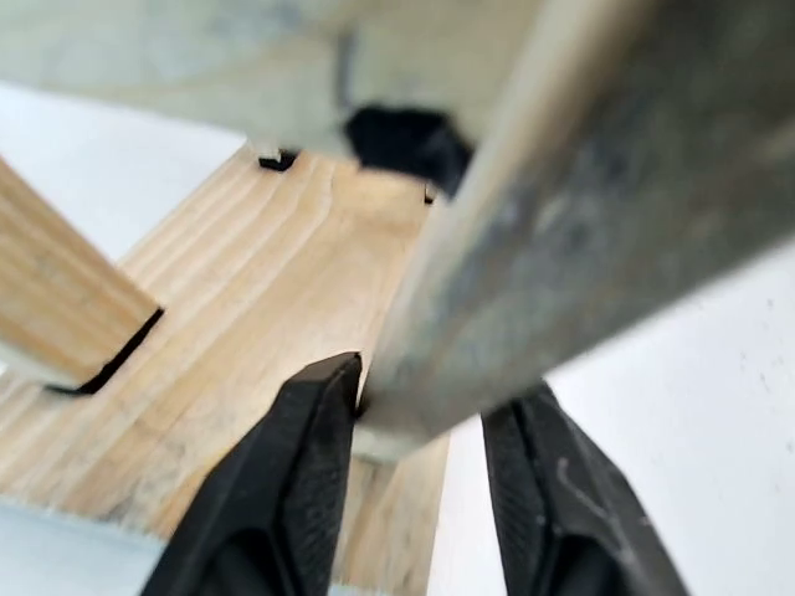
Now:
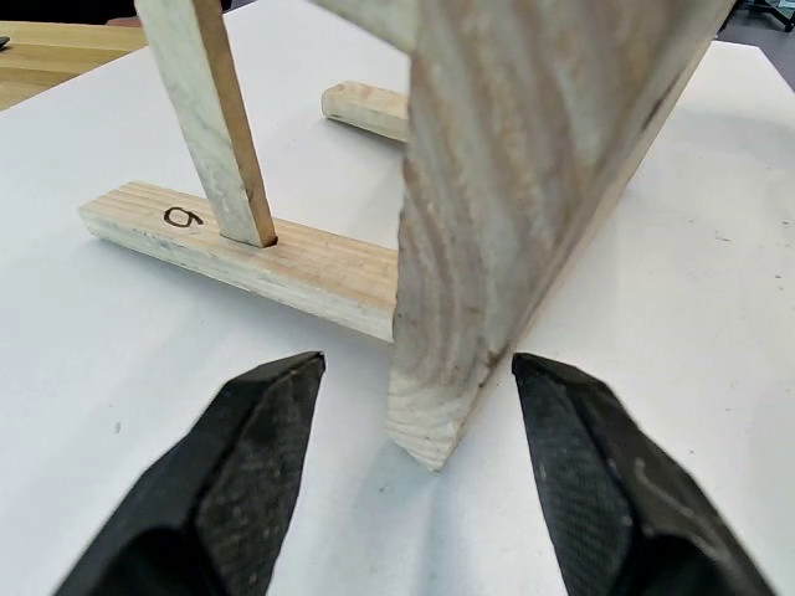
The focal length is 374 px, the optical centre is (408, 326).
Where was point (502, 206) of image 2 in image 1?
moved
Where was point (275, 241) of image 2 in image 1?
moved
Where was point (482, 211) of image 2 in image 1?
moved
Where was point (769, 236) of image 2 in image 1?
[746, 312]
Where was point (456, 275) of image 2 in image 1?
moved
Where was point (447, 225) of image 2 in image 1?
moved
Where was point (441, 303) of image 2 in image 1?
moved
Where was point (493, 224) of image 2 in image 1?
moved
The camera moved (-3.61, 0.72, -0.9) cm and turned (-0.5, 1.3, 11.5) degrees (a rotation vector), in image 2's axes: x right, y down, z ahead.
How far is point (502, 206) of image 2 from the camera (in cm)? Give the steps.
Match in image 1: it moved, so can't triangulate
Depth by eye: about 6.9 cm
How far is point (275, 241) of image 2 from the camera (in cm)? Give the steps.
Match in image 1: it moved, so can't triangulate
Depth by eye: about 16.7 cm
